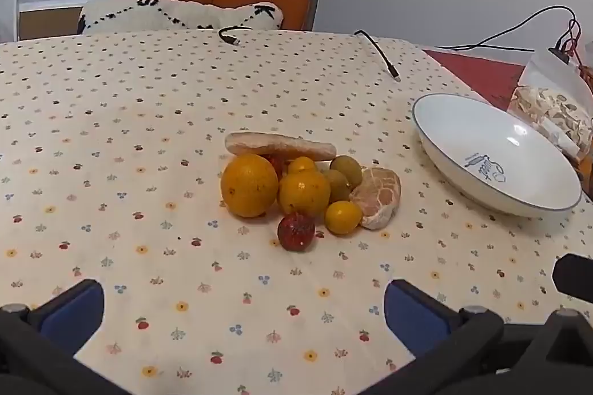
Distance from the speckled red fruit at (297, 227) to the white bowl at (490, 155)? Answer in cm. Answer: 29
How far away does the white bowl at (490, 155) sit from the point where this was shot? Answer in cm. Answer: 43
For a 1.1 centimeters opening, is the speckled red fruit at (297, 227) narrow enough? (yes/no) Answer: no
